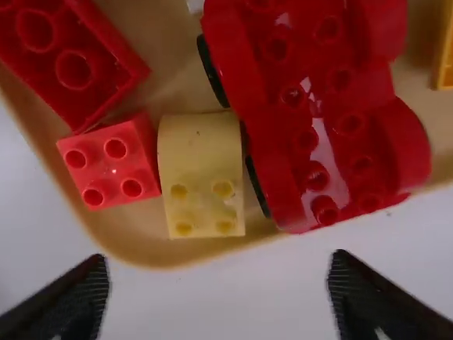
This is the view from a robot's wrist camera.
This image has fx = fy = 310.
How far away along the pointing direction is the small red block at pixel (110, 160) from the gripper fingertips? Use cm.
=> 3.9
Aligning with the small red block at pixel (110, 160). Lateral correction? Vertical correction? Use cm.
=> 4.3 left and 1.8 up
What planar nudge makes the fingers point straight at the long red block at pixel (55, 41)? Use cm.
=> 5.5 left and 6.3 up
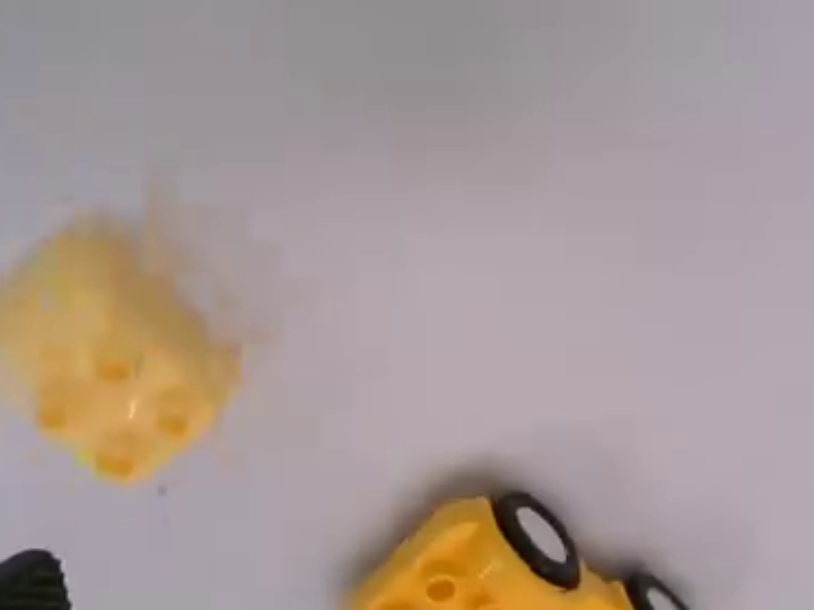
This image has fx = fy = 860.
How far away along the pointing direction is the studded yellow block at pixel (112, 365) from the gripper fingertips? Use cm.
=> 7.2
